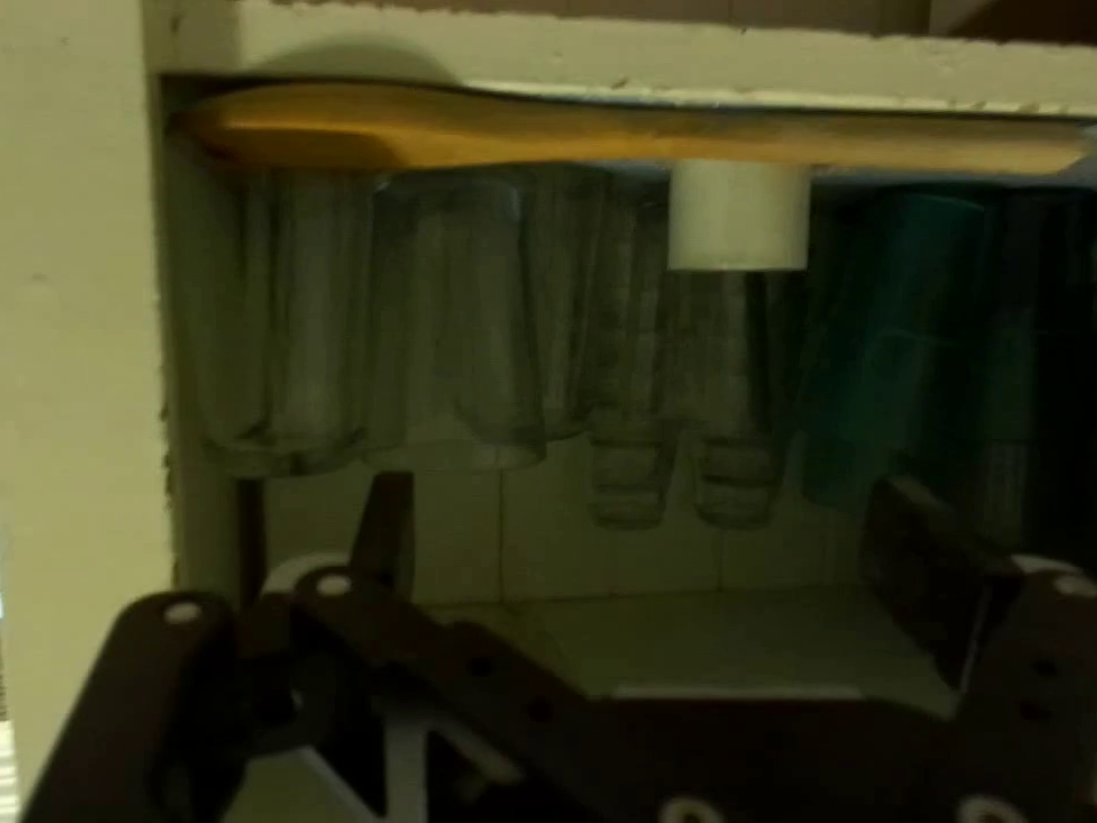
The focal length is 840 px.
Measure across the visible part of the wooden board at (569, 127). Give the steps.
Actual size ≈ 30.6 cm
Edge pixels: (181, 126), (1084, 130)
Size in the image = sqrt((1084 - 181)^2 + (130 - 126)^2) = 903 px
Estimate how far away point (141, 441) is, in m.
0.208
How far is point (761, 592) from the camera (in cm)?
63.6
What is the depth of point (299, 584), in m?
0.116
